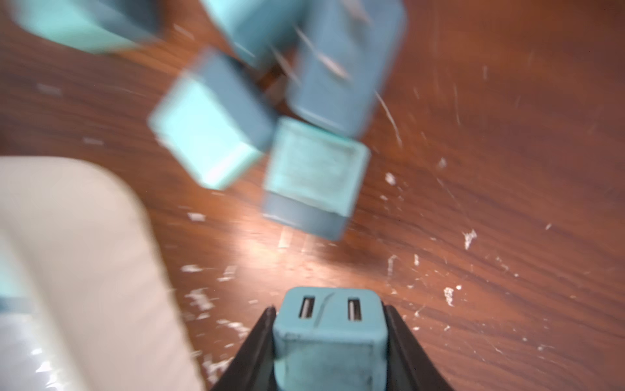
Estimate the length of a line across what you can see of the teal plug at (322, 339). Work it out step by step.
Real size: about 3.5 cm
Opposite edges: (273, 339), (387, 339)
Size in pixels = 387 - 273 = 114 px
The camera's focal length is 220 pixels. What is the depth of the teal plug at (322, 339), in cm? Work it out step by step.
Depth = focal length * real size / size in pixels = 220 * 3.5 / 114 = 6.8 cm
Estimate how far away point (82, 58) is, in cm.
12.2
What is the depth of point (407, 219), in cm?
13.2
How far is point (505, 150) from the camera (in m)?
0.117
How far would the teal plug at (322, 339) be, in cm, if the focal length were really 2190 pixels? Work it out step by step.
Depth = focal length * real size / size in pixels = 2190 * 3.5 / 114 = 67.2 cm
